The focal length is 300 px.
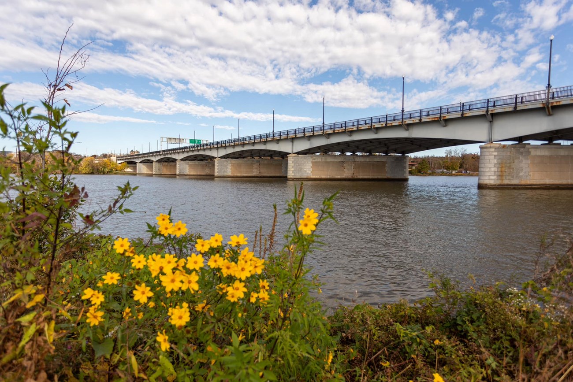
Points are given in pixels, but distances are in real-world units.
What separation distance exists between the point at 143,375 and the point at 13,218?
54.9 inches

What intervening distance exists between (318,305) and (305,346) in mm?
763

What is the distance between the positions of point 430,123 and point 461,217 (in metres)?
21.0

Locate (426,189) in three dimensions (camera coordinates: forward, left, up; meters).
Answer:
(39.00, -17.98, 0.23)

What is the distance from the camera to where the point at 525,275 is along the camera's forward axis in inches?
289

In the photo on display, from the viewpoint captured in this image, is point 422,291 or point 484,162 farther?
point 484,162

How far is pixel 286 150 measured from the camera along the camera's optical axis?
173ft

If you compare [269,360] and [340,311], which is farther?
[340,311]

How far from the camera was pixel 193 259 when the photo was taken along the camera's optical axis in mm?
2121

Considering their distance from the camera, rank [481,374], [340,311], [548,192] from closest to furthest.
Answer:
[481,374], [340,311], [548,192]

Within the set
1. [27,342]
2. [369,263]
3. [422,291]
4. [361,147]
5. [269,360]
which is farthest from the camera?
[361,147]

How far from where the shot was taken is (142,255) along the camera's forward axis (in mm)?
2369

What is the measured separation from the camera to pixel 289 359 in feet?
6.20

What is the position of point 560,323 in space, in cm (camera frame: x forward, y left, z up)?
(260, -236, -114)

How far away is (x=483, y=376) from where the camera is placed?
2621mm

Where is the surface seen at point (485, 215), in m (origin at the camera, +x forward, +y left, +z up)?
(16.83, -11.09, -1.35)

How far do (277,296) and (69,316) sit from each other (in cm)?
118

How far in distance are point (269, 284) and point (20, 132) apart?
90.6 inches

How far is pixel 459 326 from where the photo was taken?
3529 millimetres

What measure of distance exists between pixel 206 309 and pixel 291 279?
64 cm

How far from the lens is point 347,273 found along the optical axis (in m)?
7.64

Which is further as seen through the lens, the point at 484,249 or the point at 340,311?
the point at 484,249

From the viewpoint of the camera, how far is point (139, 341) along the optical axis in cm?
235
